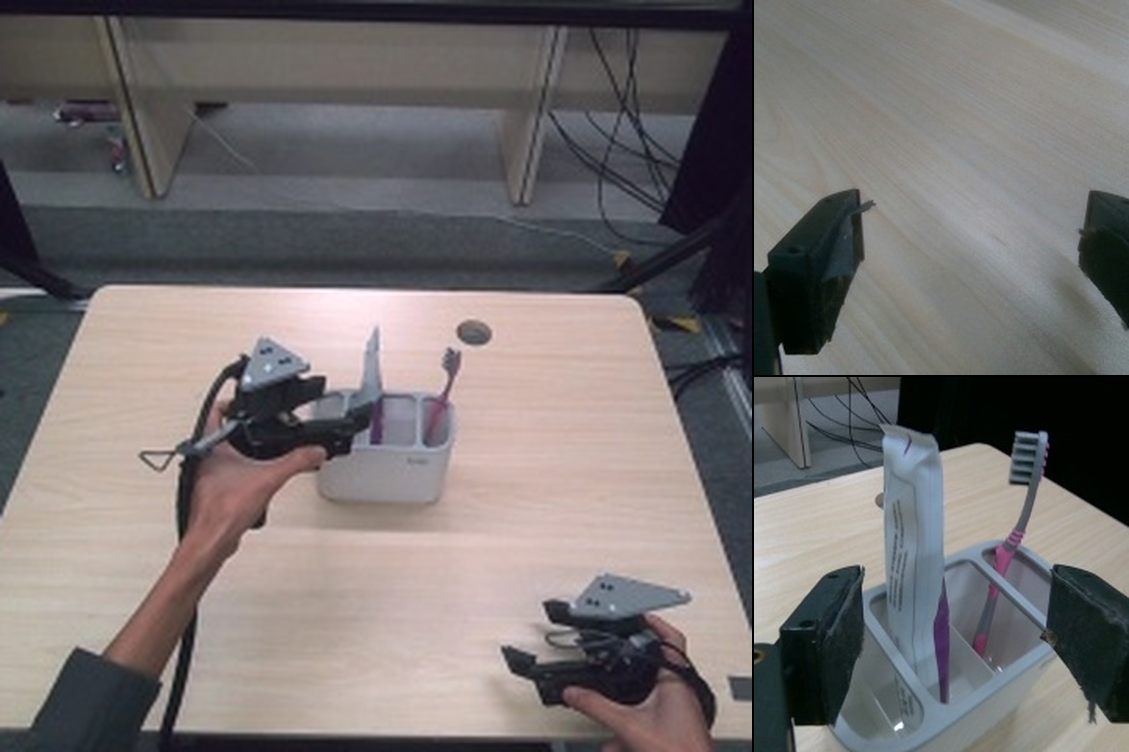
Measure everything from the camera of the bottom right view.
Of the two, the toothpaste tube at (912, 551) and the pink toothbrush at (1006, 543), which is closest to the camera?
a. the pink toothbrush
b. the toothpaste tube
b.

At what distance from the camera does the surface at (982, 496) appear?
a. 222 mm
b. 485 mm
b.

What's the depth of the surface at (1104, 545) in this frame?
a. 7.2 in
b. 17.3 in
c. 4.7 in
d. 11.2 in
b.

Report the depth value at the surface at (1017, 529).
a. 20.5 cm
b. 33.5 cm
a.

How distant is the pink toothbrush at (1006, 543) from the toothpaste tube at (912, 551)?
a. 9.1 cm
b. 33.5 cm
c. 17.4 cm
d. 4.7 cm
a.

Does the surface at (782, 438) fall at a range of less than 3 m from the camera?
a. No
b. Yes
b.

